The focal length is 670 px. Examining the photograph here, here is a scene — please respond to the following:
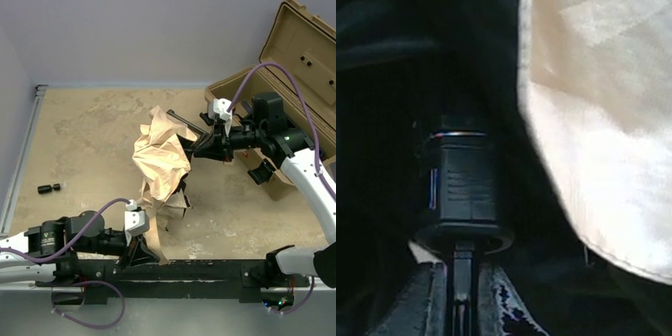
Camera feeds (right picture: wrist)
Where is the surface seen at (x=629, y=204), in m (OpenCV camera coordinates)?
(0.025, 0.007, 0.134)

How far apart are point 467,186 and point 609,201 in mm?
29

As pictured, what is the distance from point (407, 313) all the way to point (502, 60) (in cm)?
5.2

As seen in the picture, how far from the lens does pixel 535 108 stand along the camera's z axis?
0.436 feet

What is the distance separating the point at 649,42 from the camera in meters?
0.14

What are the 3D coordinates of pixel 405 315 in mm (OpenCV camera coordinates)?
(-16, 24, 108)

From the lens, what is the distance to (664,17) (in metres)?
0.13

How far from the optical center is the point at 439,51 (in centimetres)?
13.3

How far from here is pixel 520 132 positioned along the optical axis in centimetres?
13.1

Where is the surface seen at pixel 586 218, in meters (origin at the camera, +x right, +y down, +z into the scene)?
(0.016, 0.010, 0.131)

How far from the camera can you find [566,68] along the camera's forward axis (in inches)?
5.38

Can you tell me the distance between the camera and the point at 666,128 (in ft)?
0.45

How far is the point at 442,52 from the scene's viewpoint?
5.32 inches

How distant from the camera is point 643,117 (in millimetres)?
138
